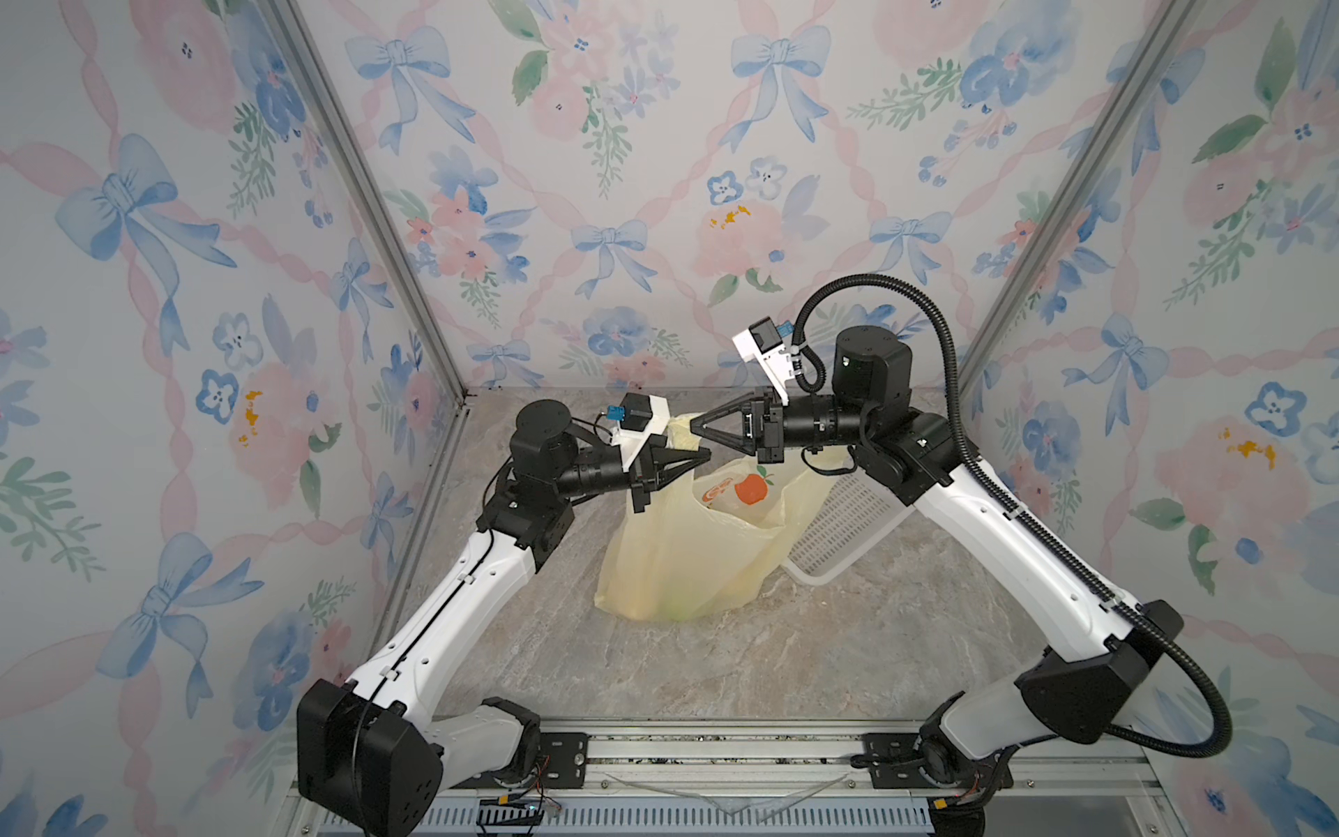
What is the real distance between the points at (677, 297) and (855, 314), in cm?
38.5
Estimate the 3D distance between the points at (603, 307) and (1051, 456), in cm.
91.5
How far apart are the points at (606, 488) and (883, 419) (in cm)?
31.1
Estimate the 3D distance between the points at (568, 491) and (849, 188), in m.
0.733
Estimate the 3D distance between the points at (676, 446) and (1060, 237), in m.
0.852
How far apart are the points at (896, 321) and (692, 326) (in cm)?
44.3
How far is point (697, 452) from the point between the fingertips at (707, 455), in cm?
1.9
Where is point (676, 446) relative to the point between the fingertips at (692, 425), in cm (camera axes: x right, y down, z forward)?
-1.9, 2.4, 1.7
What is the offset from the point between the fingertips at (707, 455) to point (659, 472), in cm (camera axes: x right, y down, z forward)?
-5.8, 2.0, -1.3
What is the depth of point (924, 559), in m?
0.971
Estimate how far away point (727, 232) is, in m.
0.978
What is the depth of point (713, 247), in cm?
99.8
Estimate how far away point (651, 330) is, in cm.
115.2
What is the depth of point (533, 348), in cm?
118.3
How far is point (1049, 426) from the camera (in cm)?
97.8
